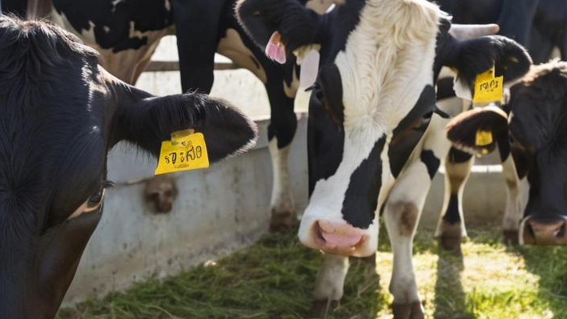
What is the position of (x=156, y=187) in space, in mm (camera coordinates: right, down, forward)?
(-777, 171, 6472)

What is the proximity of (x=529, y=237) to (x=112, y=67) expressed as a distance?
3.28m

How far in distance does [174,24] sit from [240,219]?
1.55m

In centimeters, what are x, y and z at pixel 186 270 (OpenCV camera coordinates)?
(-61, 70, 658)

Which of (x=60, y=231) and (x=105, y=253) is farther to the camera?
(x=105, y=253)

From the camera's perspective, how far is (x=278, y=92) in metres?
6.71

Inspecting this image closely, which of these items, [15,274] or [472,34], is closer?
[15,274]

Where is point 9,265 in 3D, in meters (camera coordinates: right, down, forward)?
(-0.74, 0.29, 2.89)

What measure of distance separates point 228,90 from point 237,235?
1900mm

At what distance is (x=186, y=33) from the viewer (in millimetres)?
6289

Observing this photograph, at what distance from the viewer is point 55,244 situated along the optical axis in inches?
119

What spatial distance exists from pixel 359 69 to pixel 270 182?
3342 mm

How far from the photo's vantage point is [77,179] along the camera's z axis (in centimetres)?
300

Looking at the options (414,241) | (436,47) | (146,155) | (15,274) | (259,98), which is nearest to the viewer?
(15,274)

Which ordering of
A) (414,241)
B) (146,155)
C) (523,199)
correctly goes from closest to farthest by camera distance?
(146,155)
(523,199)
(414,241)

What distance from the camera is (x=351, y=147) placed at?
4.67 m

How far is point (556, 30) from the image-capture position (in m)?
6.49

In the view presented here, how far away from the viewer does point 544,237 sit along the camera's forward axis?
17.7 feet

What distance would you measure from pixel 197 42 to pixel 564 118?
7.24ft

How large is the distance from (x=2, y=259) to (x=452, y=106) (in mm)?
4208

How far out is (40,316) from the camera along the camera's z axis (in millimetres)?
2951

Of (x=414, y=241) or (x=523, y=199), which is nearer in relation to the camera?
(x=523, y=199)

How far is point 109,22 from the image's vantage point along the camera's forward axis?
7.03 m
